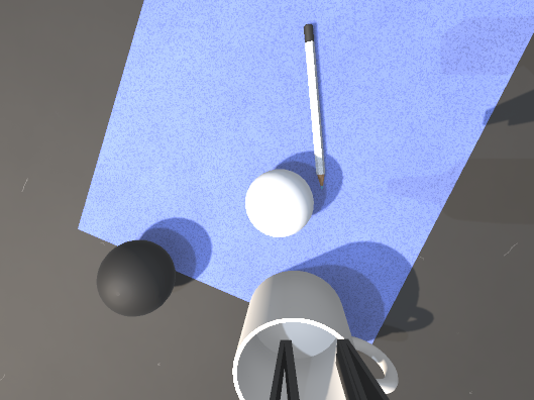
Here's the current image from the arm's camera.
Aligning the TCP with the pencil requires a shift to the right.
Moving straight along its axis, the tool tip reaches the level of the ball at column 135, row 278 after 0.142 meters.
The hand is nearer to either the ball at column 279, row 203 or the mug, and that one is the ball.
In this image, the ball at column 135, row 278 sits on the gripper's left.
Relative to the gripper, the spot at pixel column 245, row 379 is on the left.
The TCP must translate sideways to align with the spot at pixel column 171, row 336, by 0.107 meters left.
The approach depth from the fingertips to the pencil is about 0.203 meters.
In the gripper's forward direction, the gap from the tips to the spot at pixel column 171, row 336 measures 0.188 meters.
